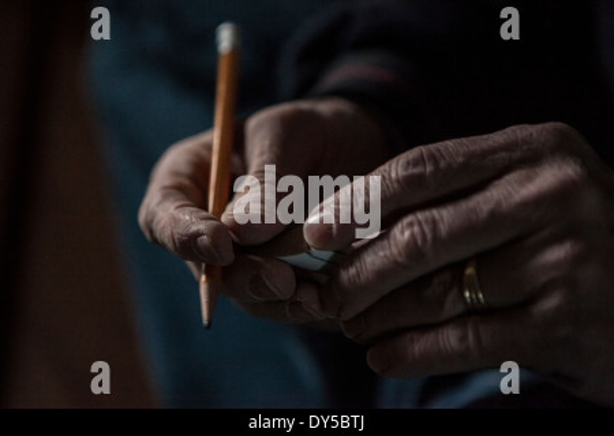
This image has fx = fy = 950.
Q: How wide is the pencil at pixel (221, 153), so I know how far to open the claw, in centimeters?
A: 0.8 centimeters
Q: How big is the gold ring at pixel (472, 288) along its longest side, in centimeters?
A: 2.2 centimeters
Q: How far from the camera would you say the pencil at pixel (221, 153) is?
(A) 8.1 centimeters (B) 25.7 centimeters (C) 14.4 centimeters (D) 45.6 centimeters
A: D
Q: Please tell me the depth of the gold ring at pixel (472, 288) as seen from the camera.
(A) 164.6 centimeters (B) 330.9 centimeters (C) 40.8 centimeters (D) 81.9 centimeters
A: C
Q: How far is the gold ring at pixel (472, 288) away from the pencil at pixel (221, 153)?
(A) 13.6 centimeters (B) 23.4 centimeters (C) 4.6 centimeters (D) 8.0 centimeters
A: A
